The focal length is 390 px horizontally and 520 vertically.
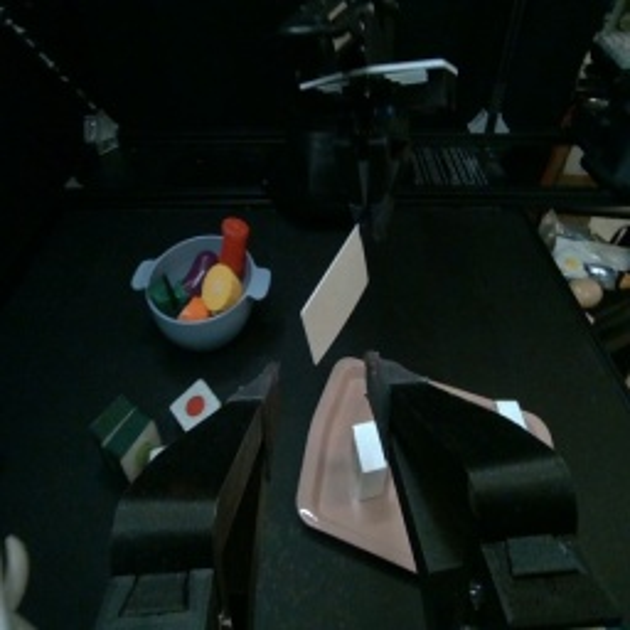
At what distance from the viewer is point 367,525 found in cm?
34.0

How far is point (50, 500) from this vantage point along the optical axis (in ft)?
1.206

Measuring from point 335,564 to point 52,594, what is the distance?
0.240m

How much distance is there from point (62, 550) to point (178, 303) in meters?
0.224

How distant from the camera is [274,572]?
0.329 m

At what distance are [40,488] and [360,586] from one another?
31.6 centimetres

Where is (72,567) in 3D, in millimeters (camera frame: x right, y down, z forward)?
(-214, 164, 335)

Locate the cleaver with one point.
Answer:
(333, 289)

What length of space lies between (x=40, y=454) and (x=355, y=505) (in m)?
0.326

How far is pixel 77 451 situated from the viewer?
0.397 m

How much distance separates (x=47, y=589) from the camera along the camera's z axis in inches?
12.79

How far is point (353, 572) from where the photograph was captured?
327 mm

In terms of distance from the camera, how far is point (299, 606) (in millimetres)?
314

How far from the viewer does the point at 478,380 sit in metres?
0.448

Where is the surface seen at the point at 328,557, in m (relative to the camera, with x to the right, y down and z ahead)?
(0.011, 0.156, 0.334)
